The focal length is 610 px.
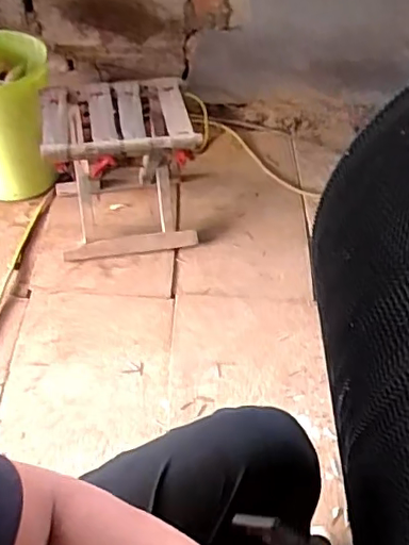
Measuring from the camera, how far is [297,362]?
1.158 m

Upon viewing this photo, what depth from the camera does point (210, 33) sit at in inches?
63.09

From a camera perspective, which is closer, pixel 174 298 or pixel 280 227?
pixel 174 298

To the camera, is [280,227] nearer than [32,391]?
No

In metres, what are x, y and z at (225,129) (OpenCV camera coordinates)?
(0.055, -0.375, 1.648)

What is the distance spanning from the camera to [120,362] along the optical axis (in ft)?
3.721

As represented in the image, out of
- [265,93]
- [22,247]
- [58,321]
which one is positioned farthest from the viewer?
[265,93]

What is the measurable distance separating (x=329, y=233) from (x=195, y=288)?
0.559 metres

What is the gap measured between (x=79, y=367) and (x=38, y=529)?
84.1 centimetres

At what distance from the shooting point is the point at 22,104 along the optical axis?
1.259m

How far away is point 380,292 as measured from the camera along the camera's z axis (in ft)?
1.944

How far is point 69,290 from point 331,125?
2.818 ft

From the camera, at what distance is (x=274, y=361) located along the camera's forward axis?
1166 mm

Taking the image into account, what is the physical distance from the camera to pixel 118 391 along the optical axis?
1.110 metres

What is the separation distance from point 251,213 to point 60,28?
69.8 centimetres

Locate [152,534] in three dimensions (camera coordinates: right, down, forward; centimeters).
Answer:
(-2.6, 13.4, 30.3)

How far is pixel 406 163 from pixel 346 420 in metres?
0.272

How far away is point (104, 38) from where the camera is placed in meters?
1.599

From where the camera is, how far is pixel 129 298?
1.254m

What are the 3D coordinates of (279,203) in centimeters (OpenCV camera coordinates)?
(17.6, -15.9, 145.3)

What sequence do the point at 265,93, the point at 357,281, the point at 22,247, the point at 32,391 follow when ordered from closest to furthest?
the point at 357,281 → the point at 32,391 → the point at 22,247 → the point at 265,93

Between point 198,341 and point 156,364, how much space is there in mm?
106
